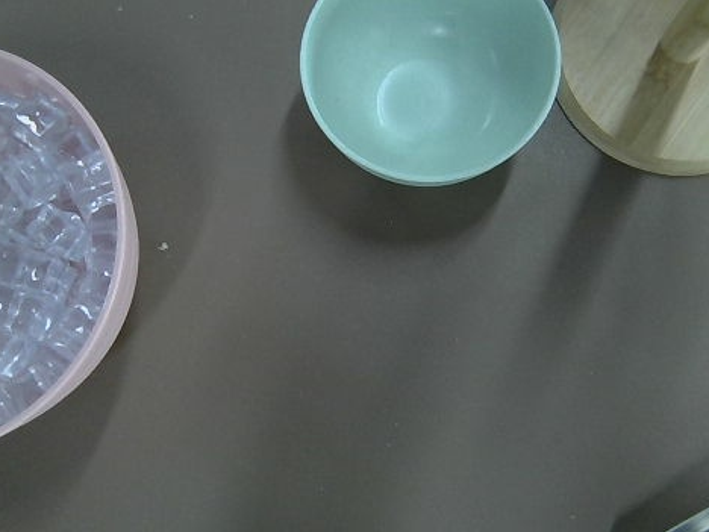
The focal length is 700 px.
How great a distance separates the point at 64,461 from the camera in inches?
15.43

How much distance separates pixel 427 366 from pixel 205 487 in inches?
5.55

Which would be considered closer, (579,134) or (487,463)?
(487,463)

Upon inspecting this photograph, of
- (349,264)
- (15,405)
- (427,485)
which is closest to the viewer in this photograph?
(15,405)

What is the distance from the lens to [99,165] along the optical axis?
346mm

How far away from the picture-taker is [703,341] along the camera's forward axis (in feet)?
1.266

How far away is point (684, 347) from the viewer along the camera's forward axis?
386 millimetres

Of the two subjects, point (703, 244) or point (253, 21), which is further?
point (253, 21)

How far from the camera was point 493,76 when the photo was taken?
401mm

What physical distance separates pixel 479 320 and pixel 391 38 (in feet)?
0.558

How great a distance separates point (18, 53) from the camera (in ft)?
1.456

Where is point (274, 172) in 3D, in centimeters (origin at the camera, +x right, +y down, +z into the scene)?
(-4.7, -5.6, 41.9)

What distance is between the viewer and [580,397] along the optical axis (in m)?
0.384

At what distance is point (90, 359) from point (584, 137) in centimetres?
29.5

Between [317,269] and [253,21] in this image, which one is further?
[253,21]

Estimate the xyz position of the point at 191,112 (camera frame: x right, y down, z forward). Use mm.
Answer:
(-99, -93, 429)

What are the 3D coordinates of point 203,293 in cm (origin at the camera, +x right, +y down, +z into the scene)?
(-8.8, 1.6, 40.6)

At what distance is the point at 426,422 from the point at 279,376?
0.283 feet

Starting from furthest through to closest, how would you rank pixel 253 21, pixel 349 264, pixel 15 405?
pixel 253 21, pixel 349 264, pixel 15 405

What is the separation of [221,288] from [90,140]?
4.36 inches

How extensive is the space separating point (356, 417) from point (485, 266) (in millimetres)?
113

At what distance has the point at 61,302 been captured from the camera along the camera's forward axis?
355mm

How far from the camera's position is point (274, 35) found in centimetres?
43.6
